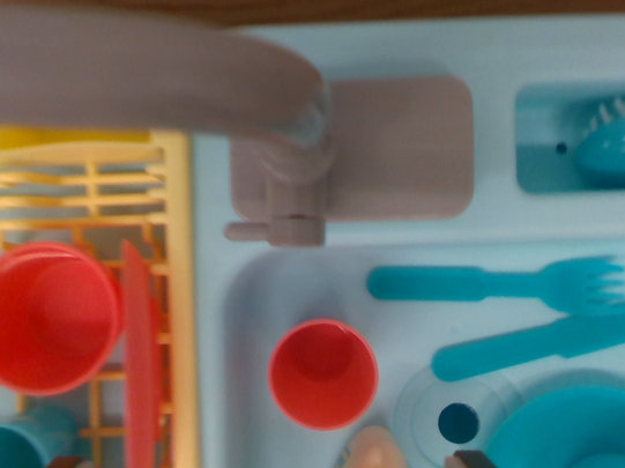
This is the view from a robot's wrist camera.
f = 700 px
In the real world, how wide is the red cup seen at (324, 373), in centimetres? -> 4.1 centimetres
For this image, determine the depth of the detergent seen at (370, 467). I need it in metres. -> 0.275 metres
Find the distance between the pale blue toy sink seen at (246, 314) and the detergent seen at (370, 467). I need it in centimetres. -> 7.8 centimetres
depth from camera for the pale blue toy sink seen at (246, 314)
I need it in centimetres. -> 29.8 centimetres
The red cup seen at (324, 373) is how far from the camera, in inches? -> 12.4 inches
